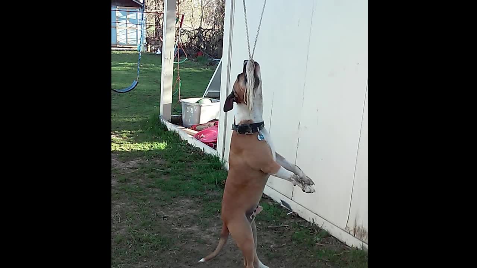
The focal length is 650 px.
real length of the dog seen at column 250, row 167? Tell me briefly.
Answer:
I'd guess 1.11m.
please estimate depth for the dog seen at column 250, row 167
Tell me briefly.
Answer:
It's about 3.49m away.
